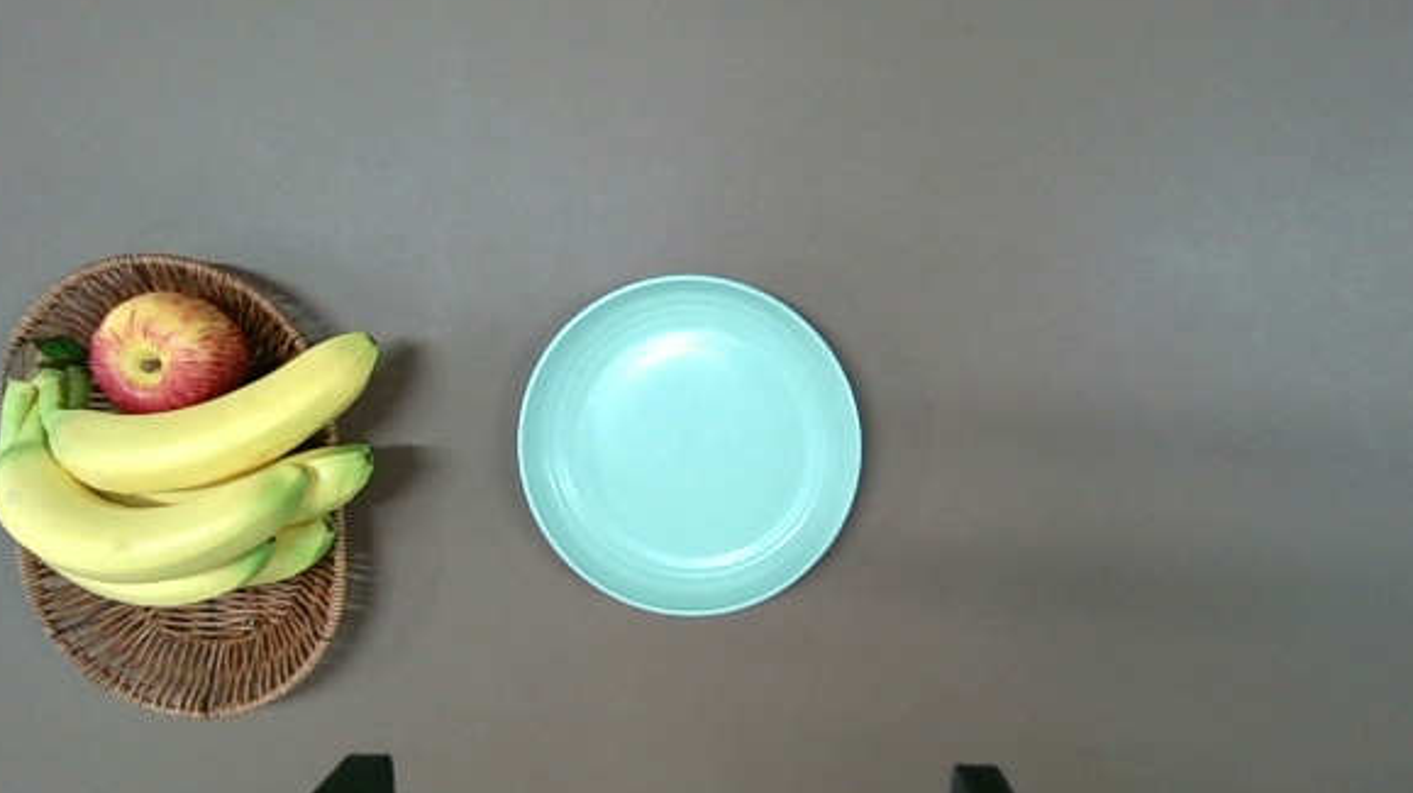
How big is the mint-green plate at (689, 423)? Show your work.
True span ≈ 19.9 cm
Edges: (518, 445), (860, 445)
Apparent span = 860 − 518 = 342 px
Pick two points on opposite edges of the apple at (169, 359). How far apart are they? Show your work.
True span ≈ 6.2 cm
Edges: (148, 294), (185, 405)
Apparent span = √((185 − 148)² + (405 − 294)²) = 117 px
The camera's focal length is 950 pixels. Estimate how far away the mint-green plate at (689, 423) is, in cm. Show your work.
Depth = focal length × true span ÷ apparent span = 950 × 19.9 ÷ 342 = 55.3 cm
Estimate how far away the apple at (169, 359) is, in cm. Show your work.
Depth = focal length × true span ÷ apparent span = 950 × 6.2 ÷ 117 = 50.3 cm
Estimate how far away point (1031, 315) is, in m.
0.55
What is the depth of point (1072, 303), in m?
0.55
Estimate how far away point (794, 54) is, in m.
0.53
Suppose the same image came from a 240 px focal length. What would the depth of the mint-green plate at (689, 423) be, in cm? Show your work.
Depth = focal length × true span ÷ apparent span = 240 × 19.9 ÷ 342 = 14.0 cm
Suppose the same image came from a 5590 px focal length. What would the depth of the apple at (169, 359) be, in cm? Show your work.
Depth = focal length × true span ÷ apparent span = 5590 × 6.2 ÷ 117 = 296.2 cm
